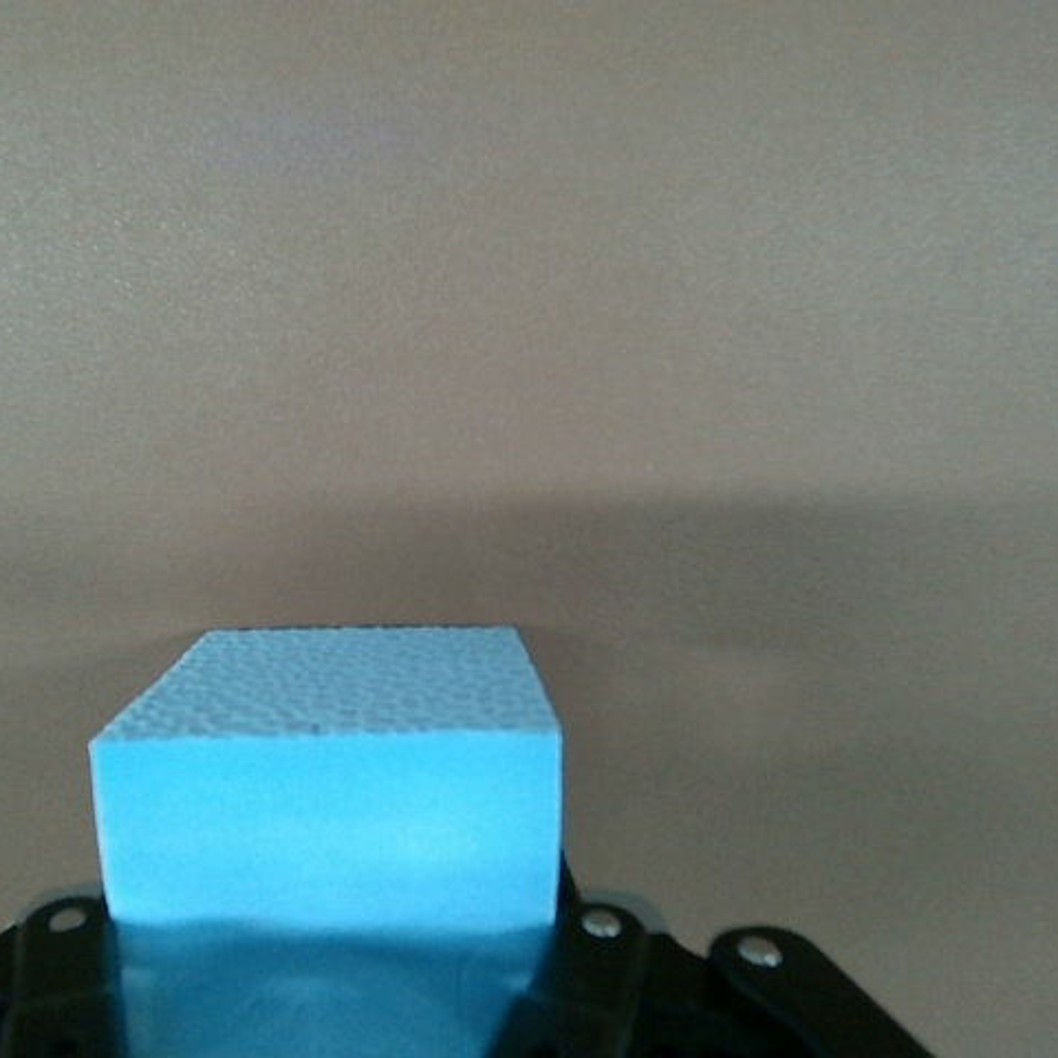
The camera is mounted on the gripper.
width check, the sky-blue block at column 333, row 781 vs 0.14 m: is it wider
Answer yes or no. no
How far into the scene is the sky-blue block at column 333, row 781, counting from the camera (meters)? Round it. It's about 0.11 m away.
